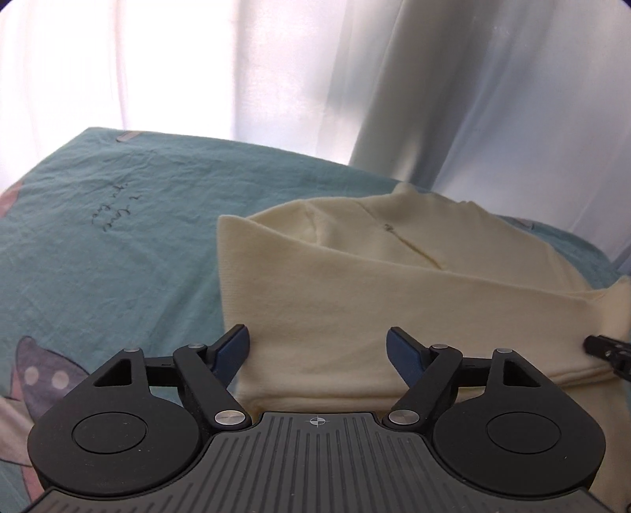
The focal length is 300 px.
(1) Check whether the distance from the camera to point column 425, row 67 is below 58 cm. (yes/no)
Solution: Yes.
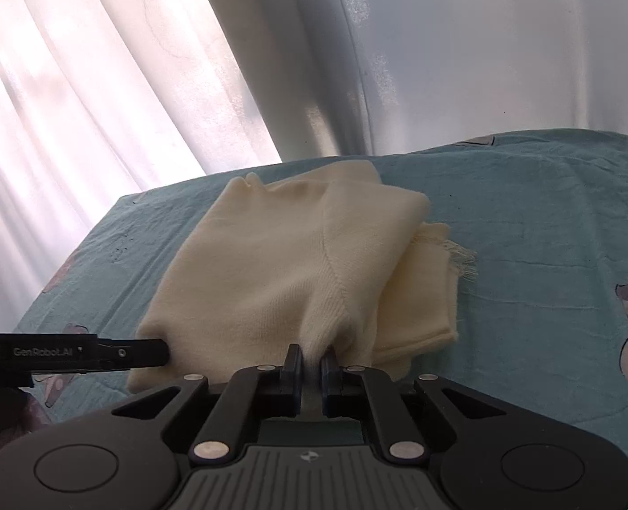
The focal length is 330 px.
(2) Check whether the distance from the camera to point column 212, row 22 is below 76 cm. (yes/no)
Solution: Yes.
